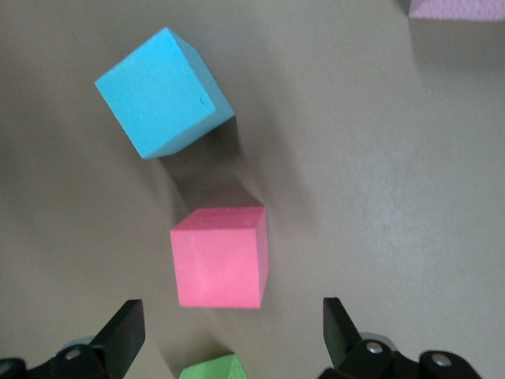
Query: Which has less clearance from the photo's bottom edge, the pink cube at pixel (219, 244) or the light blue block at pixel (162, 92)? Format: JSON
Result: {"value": "the pink cube"}
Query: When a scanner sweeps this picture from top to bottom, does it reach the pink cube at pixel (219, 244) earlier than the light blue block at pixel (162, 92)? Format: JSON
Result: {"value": "no"}
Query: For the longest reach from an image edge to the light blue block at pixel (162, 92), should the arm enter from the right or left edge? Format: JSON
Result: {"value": "right"}
